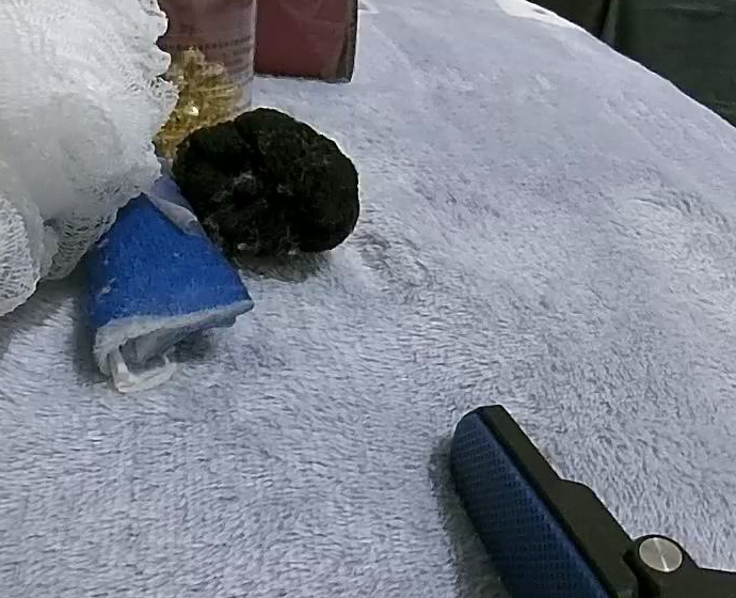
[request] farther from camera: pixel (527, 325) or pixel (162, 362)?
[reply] pixel (527, 325)
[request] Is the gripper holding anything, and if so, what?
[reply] The gripper doesn't appear to be holding any object.
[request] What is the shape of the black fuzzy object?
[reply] Rounded and lumpy
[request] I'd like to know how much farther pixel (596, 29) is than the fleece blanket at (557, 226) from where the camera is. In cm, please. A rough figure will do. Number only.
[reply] 60
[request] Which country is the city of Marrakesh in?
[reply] Morocco
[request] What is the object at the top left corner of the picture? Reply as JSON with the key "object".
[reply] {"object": "white mesh bath puff"}
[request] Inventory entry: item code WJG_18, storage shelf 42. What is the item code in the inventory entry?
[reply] The item code is WJG_18.
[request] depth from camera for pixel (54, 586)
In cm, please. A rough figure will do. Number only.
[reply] 8
